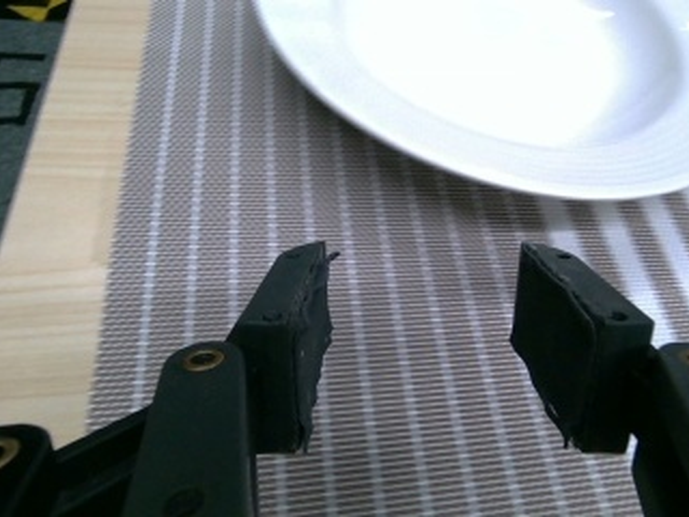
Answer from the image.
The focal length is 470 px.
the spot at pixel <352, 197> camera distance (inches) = 7
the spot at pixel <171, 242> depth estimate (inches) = 6
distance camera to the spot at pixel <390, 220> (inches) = 7
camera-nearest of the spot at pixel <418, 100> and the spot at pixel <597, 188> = spot at pixel <597, 188>
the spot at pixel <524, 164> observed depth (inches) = 6
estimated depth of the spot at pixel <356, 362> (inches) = 6
